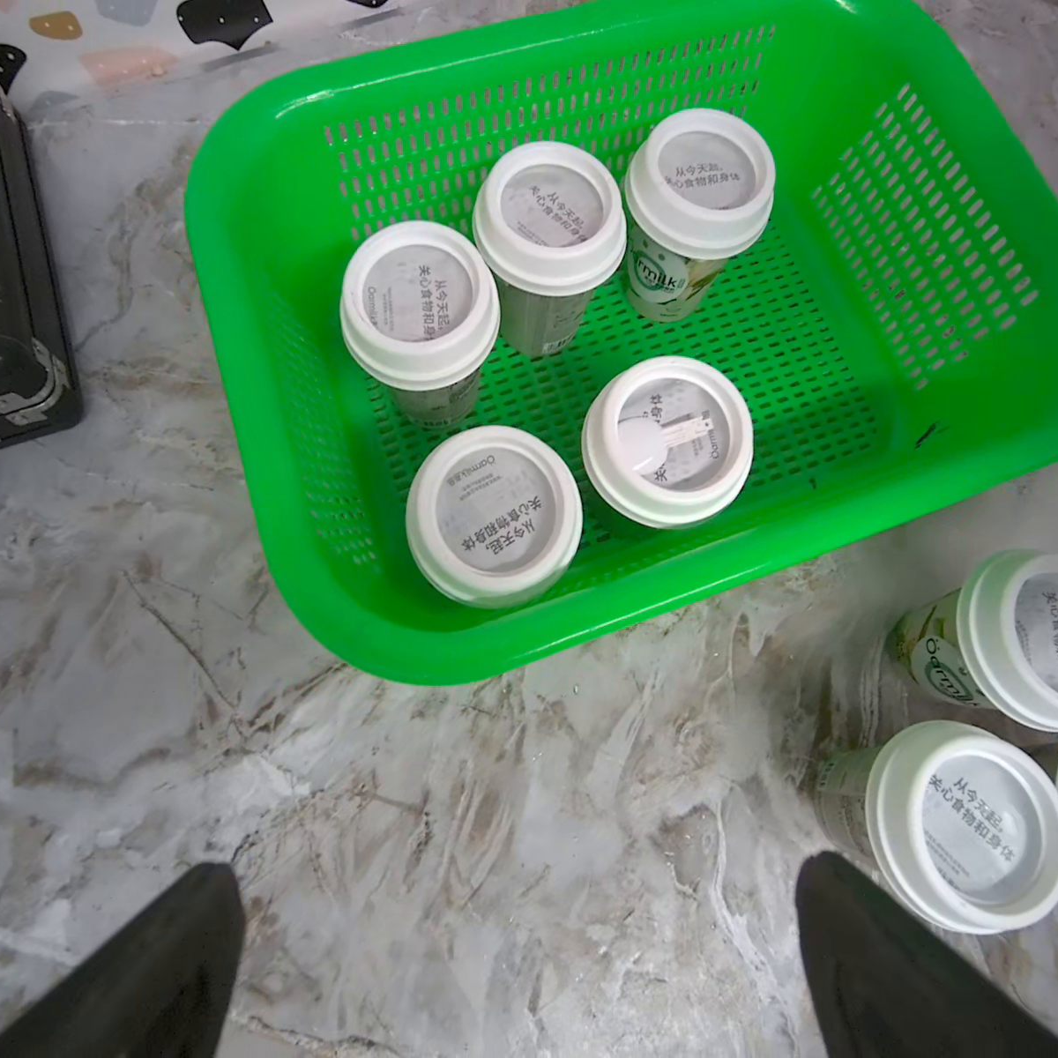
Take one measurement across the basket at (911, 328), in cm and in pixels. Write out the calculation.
Real size ≈ 36.6 cm
Opposite edges: (236, 431), (1020, 144)
Apparent size = √((1020 − 236)² + (431 − 144)²) = 835 px
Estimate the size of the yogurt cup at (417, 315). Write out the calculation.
Real size ≈ 7.3 cm
Opposite edges: (392, 395), (445, 227)
Apparent size = √((445 − 392)² + (395 − 227)²) = 176 px
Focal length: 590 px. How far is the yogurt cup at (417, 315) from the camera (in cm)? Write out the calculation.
Distance from the camera = focal length × real size / apparent size = 590 × 7.3 / 176 = 24.5 cm
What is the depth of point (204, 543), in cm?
30.6
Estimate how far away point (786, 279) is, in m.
0.361
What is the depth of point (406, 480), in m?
0.315
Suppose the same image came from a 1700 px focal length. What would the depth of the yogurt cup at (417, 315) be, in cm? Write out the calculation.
Distance from the camera = focal length × real size / apparent size = 1700 × 7.3 / 176 = 70.5 cm
